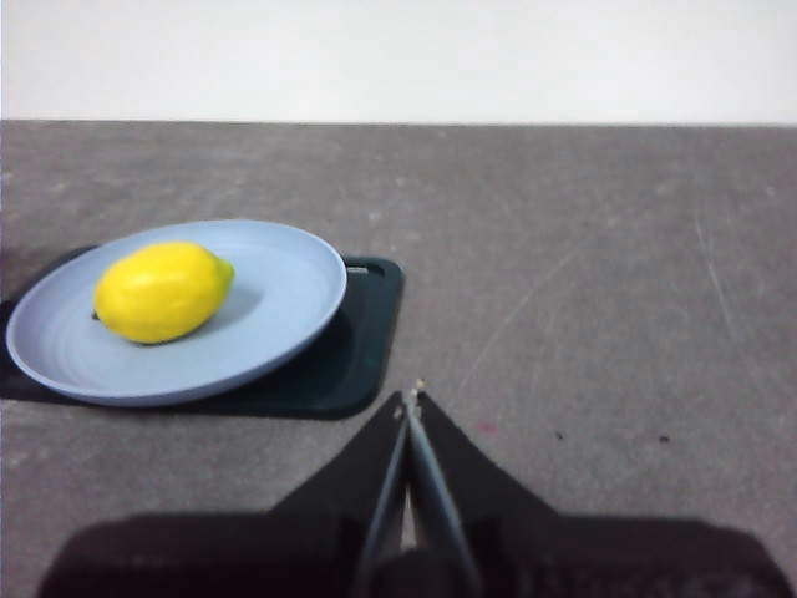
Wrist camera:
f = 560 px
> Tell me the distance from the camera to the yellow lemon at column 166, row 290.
32.3 cm.
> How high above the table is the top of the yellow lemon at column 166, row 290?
6.1 cm.
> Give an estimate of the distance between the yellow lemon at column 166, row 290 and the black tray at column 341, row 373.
11.1 cm.
